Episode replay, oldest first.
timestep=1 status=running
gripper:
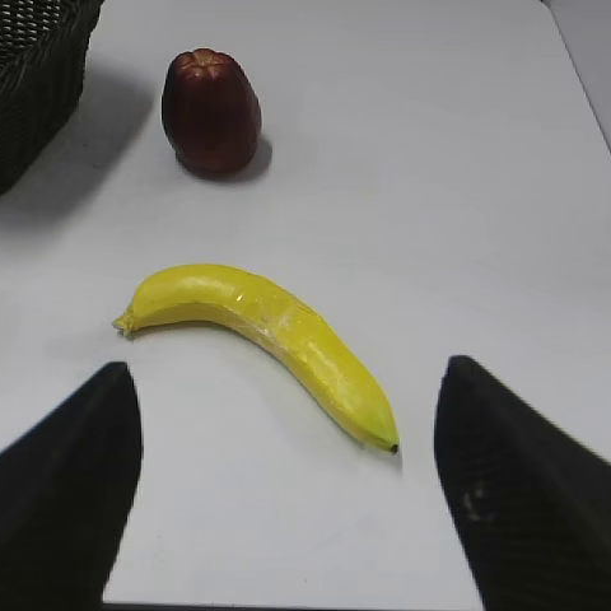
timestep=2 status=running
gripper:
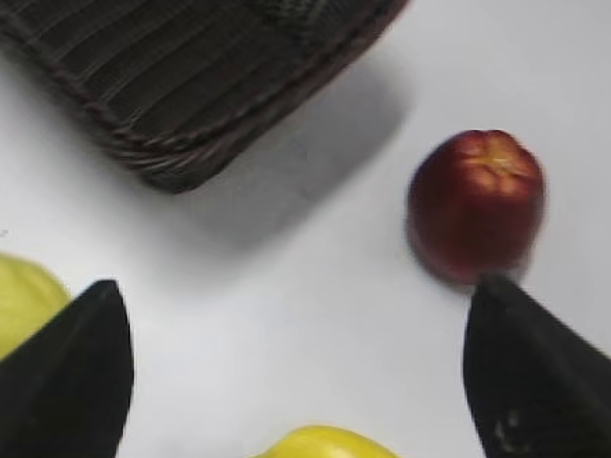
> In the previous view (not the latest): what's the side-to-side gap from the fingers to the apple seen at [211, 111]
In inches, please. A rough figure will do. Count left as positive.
+2
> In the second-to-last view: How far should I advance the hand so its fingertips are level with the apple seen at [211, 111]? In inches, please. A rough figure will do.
13
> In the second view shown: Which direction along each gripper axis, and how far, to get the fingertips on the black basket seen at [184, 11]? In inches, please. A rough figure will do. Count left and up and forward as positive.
(+3, +0, +12)
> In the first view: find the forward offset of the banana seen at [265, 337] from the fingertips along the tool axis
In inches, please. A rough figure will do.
8
